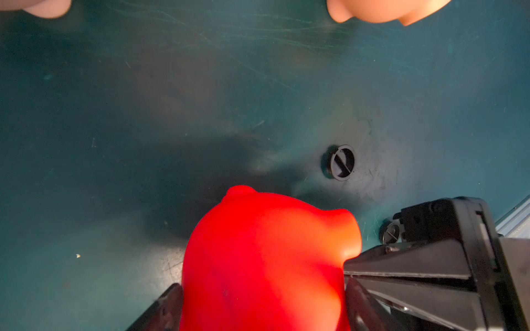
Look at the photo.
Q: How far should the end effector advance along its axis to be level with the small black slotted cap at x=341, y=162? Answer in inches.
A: 4.5
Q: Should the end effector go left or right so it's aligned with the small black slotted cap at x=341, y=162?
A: right
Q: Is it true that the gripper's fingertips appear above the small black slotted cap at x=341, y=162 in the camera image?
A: no
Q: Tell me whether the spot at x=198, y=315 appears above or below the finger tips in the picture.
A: below
